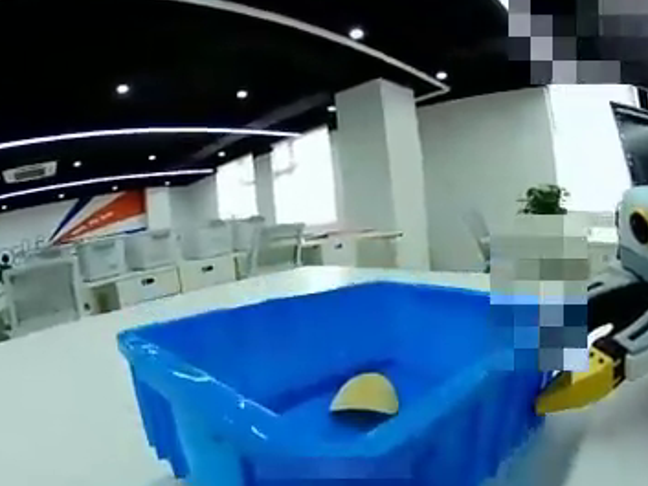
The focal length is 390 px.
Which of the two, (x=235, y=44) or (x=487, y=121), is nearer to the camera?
(x=235, y=44)

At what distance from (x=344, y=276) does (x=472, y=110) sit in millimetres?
4496

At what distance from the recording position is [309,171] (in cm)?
597.0

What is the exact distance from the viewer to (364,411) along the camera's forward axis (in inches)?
8.42

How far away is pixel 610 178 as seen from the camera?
348.8 centimetres

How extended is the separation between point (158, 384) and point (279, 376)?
129 millimetres

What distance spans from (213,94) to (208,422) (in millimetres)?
5009

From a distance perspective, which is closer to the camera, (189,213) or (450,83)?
(450,83)

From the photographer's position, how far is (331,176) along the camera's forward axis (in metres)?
5.662

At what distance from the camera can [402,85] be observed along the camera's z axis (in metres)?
4.502

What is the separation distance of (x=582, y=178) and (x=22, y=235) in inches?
350.18

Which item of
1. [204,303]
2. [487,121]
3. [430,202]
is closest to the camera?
[204,303]

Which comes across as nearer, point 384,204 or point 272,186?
point 384,204

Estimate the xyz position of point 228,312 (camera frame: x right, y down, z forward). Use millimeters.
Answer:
(-58, 41, 227)

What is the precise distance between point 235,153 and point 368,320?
6660 millimetres

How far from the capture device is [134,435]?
0.768 feet

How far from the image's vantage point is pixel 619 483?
0.125 metres

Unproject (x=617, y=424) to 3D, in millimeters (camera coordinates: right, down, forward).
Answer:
(194, 107, 178)

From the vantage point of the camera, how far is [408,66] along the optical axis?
4.025m

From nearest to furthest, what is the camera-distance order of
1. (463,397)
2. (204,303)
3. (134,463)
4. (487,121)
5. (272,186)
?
(463,397) < (134,463) < (204,303) < (487,121) < (272,186)

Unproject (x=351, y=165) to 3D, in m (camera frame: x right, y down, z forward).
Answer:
(0.322, -0.936, 4.607)

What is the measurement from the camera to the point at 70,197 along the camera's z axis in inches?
239.79

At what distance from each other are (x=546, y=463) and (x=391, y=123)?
444.4 centimetres
